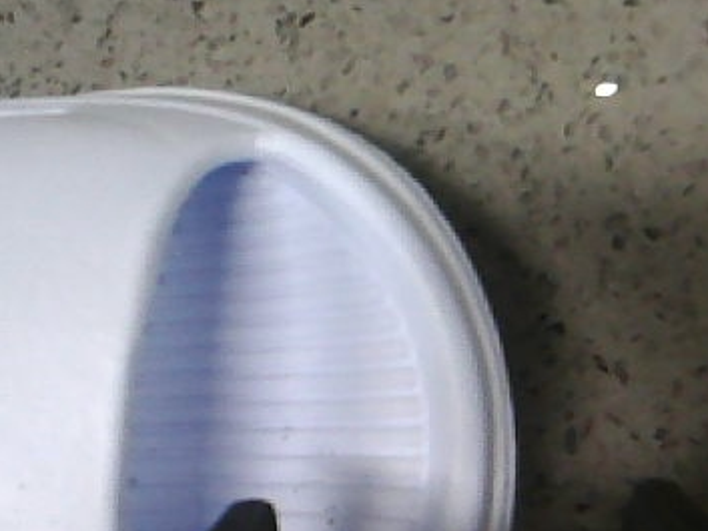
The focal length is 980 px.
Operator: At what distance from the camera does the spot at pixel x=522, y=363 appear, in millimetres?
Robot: Approximately 156 mm.
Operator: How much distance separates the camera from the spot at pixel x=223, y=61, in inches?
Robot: Maybe 7.4 in.
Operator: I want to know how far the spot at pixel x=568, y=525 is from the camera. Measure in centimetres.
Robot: Maybe 14.8 cm.
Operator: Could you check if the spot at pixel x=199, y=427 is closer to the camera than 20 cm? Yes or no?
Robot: yes
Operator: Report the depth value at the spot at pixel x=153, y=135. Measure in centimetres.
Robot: The spot at pixel x=153, y=135 sits about 15.1 cm away.
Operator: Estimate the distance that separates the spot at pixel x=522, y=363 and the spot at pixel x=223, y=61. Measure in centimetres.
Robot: Just about 8.1 cm.
